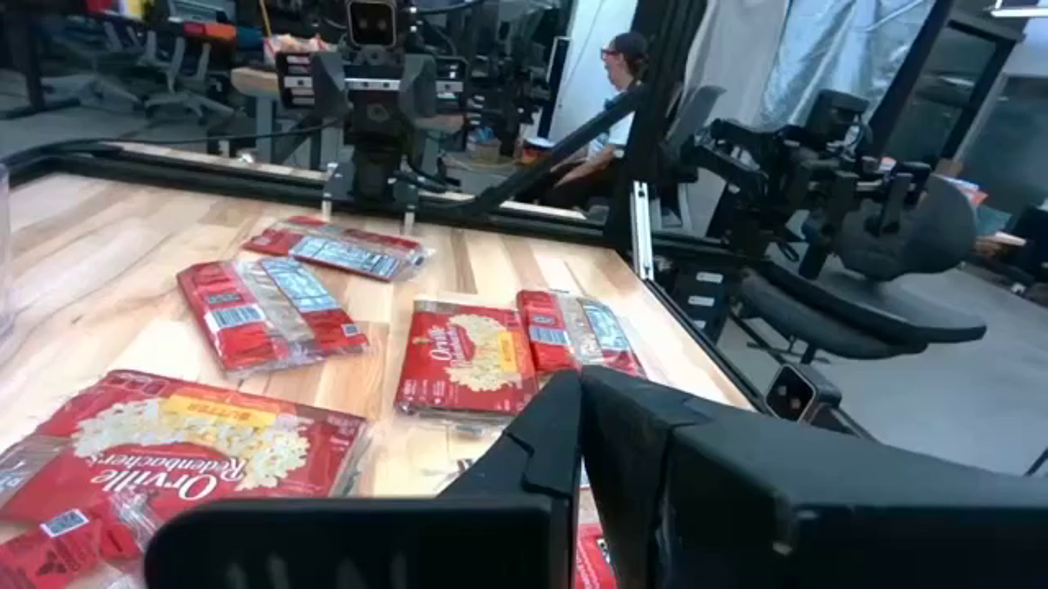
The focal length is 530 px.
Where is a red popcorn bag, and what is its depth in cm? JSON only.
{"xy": [387, 259], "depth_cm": 58.0}
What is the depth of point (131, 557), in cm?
21.9
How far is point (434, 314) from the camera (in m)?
0.471
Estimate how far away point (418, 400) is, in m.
0.362
